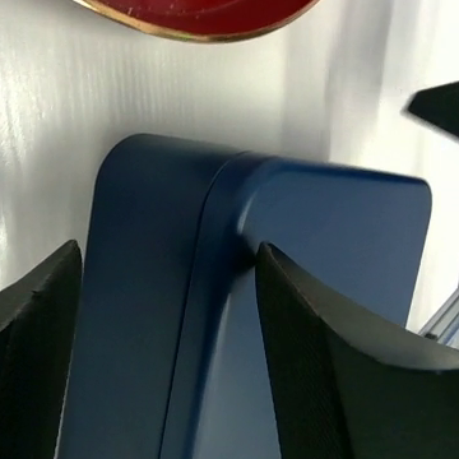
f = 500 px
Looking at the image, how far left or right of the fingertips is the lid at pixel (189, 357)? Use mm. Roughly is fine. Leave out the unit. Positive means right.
+7
